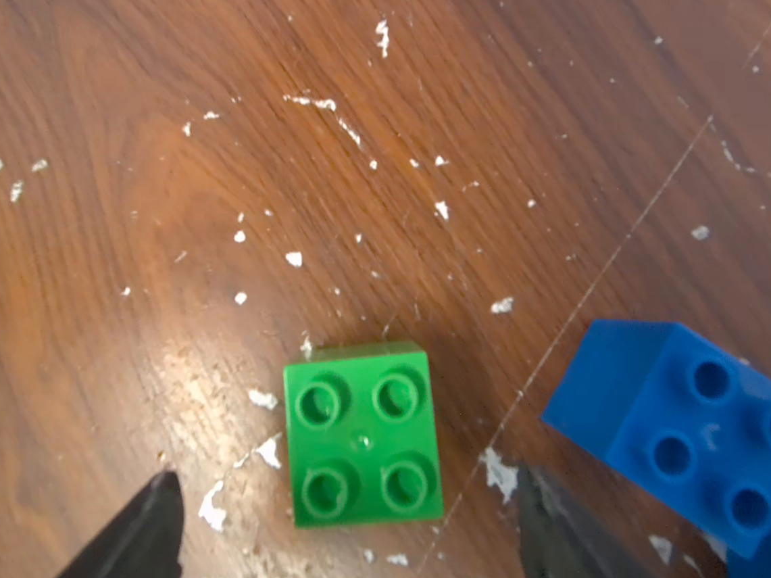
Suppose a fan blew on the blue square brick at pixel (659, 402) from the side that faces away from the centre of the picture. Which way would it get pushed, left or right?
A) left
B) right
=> A
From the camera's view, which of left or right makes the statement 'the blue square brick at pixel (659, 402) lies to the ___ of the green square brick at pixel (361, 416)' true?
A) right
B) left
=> A
